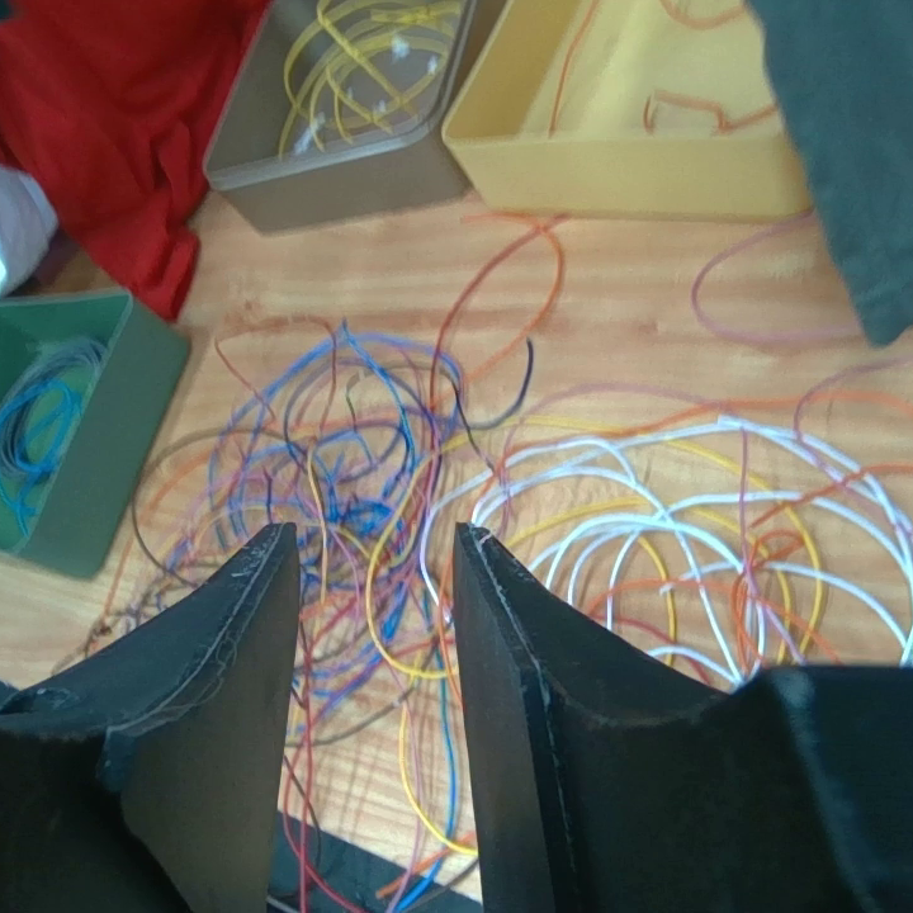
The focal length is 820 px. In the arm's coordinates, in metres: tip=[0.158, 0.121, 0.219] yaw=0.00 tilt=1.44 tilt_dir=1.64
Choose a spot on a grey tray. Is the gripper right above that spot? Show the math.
Grey tray: at (297, 185)
Spot straight below the gripper: (655, 749)
Offset right in the picture ≈ -0.151 m
Offset up in the picture ≈ 0.350 m
Picture right, in the arm's axes = (cos(yaw), sin(yaw)) = (cos(0.00), sin(0.00)) = (1.000, 0.000)
Picture up, in the arm's axes = (-sin(yaw), cos(yaw)) = (0.000, 1.000)
Move = offset right × picture right + offset up × picture up = -0.151 × (1.000, 0.000) + 0.350 × (0.000, 1.000) = (-0.151, 0.350) m
New position = tip + move = (0.158, 0.121) + (-0.151, 0.350) = (0.007, 0.471) m
Distance to move = √((-0.151)² + 0.350²) = 0.381 m
Lined up (within 0.02 m)? 0.381 ≥ 0.02, so no
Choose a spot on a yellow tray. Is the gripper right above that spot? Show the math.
Yellow tray: at (562, 150)
Spot straight below the gripper: (655, 749)
Offset right in the picture ≈ 0.017 m (measured in the arm's xy plane; from this camera angle, the point appears left of the landing spot)
Offset up in the picture ≈ 0.266 m
Picture right, in the arm's axes = (cos(yaw), sin(yaw)) = (cos(0.00), sin(0.00)) = (1.000, 0.000)
Picture up, in the arm's axes = (-sin(yaw), cos(yaw)) = (0.000, 1.000)
Move = offset right × picture right + offset up × picture up = 0.017 × (1.000, 0.000) + 0.266 × (0.000, 1.000) = (0.017, 0.266) m
New position = tip + move = (0.158, 0.121) + (0.017, 0.266) = (0.175, 0.387) m
Distance to move = √(0.017² + 0.266²) = 0.267 m
Lined up (within 0.02 m)? 0.267 ≥ 0.02, so no
